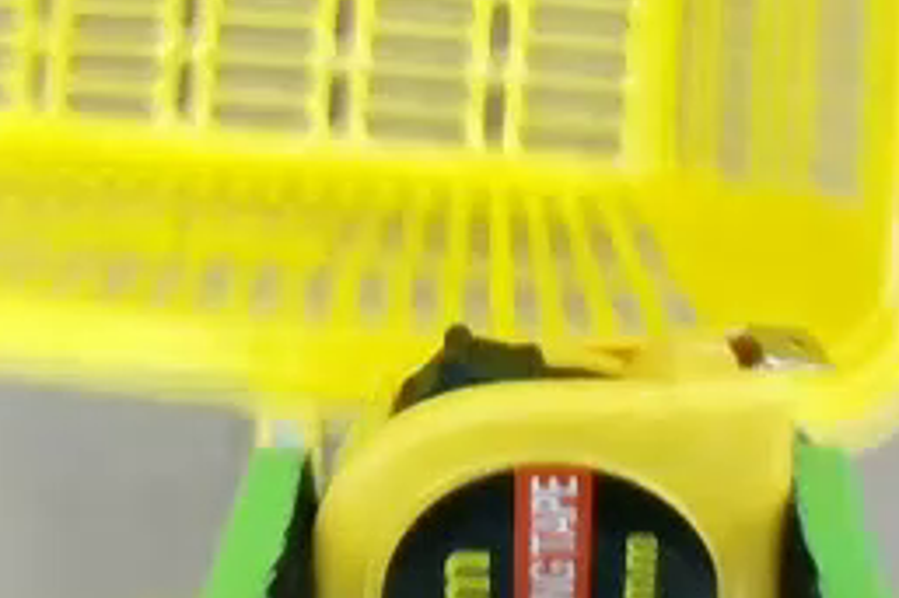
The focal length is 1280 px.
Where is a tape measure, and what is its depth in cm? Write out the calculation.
Pixel: (540, 571)
Edge pixels: (314, 550), (775, 576)
Span in the image = √((775 − 314)² + (576 − 550)²) = 462 px
Physical span ≈ 4.8 cm
Distance from the camera = focal length × physical span ÷ span in the image = 1280 × 4.8 ÷ 462 = 13.3 cm
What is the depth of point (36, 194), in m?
0.36
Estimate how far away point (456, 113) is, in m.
0.43
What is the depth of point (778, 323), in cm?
28.2
